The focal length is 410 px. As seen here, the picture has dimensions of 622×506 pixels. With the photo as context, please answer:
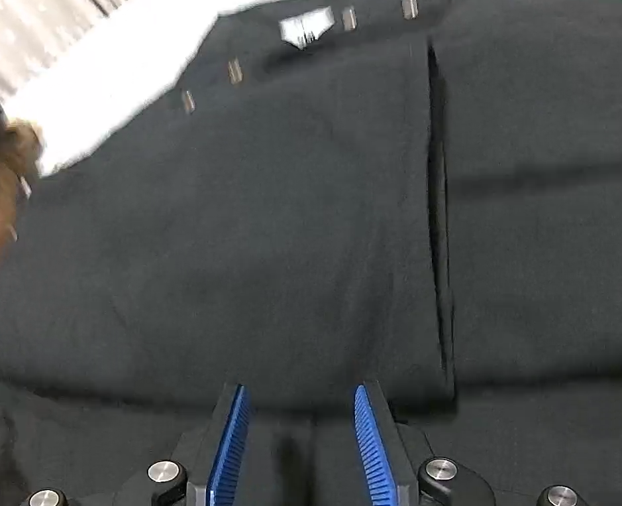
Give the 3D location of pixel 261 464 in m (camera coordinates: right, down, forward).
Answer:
(-0.017, 0.072, 0.127)

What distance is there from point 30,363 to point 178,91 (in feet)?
0.75

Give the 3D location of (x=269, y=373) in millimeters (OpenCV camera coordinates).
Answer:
(-14, 41, 137)

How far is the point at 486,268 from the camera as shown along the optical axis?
0.422ft

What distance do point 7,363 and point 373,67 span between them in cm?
26.6

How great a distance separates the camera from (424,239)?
131mm

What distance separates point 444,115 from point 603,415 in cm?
13.7

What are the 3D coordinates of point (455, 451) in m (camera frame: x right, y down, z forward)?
(0.043, 0.058, 0.106)

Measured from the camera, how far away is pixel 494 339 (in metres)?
0.12

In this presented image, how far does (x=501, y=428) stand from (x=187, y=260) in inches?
5.27

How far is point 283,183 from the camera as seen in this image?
0.17 m

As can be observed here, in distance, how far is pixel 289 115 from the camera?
0.604 feet

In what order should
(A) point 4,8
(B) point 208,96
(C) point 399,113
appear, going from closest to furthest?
(C) point 399,113 < (B) point 208,96 < (A) point 4,8

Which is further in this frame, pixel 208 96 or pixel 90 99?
pixel 90 99

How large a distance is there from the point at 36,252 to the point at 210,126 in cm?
15.8

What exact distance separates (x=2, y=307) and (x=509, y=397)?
29.5 cm

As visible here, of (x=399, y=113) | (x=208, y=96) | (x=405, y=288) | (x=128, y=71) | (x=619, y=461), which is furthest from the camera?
(x=128, y=71)

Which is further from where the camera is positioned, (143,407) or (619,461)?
(143,407)

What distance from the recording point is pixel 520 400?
10.5cm

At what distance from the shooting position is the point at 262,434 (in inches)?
5.29

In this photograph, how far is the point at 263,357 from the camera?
0.14 metres

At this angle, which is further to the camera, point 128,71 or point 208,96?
point 128,71

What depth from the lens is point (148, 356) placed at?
158mm
